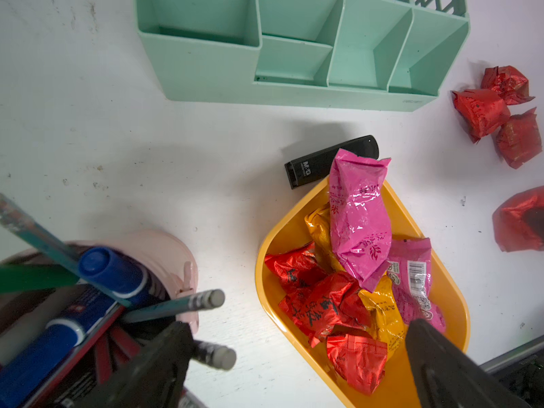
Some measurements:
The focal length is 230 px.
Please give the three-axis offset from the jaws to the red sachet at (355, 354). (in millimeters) Right 50 mm, down 123 mm, forward 65 mm.
